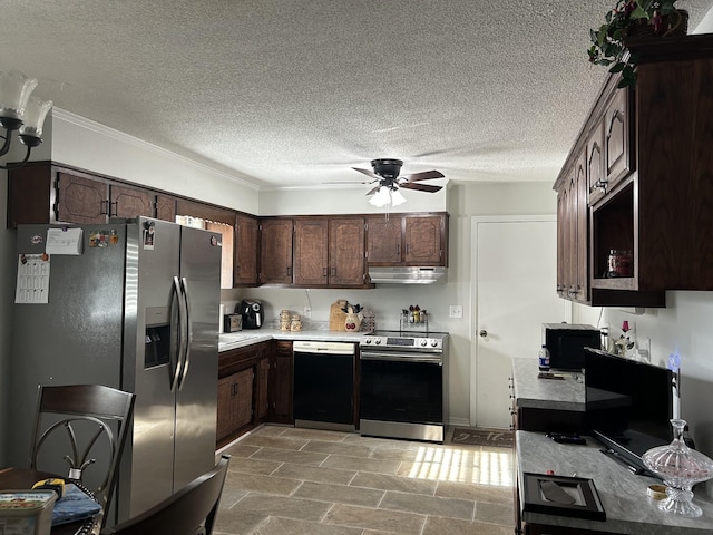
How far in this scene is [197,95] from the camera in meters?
2.86

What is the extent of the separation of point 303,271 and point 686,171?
4389 millimetres

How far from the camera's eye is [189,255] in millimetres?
3426

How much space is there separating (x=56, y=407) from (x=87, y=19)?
161 cm

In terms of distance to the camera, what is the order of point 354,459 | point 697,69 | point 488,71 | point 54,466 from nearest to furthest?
point 697,69, point 488,71, point 54,466, point 354,459

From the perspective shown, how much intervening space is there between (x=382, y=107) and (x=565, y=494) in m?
2.21

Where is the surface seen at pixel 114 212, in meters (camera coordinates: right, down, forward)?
(-1.69, -0.38, 3.57)

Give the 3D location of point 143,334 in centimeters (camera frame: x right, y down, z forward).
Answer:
(-123, 39, 296)

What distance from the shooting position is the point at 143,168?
12.8 feet

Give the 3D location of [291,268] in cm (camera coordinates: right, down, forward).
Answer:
(-72, 1, 566)

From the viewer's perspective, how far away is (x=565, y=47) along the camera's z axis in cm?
226

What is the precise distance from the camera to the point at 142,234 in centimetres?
295

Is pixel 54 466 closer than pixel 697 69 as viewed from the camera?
No

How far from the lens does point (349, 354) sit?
5133 mm

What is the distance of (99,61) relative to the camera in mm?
2449

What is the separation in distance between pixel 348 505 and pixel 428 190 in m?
2.45

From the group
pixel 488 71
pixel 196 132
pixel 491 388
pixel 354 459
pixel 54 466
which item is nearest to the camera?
pixel 488 71

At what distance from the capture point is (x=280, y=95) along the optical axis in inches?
112

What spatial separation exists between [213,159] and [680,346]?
3.67m

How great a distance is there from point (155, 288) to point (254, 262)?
2.62m

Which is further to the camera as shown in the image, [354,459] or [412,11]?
[354,459]

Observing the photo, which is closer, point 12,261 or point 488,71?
point 488,71

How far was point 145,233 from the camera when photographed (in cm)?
298
